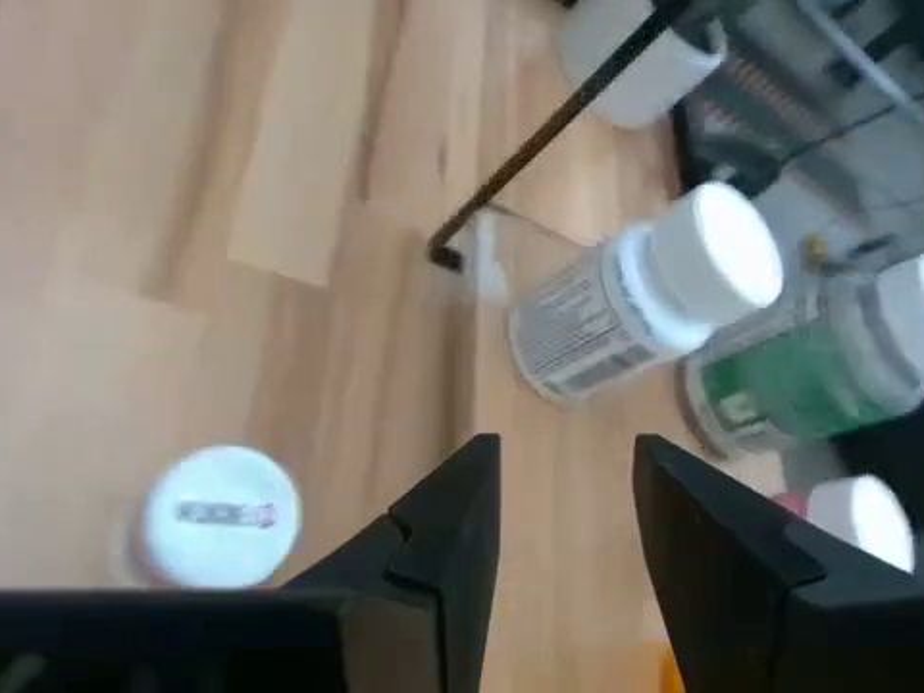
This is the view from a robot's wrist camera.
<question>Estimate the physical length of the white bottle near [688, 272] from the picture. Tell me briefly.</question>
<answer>The longest side of the white bottle near [688, 272] is approximately 0.102 meters.</answer>
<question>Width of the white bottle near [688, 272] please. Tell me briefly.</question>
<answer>To grasp the white bottle near [688, 272], the gripper must open about 0.046 meters.</answer>
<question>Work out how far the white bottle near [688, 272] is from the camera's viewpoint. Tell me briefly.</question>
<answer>The white bottle near [688, 272] has a depth from the camera of 0.188 meters.</answer>
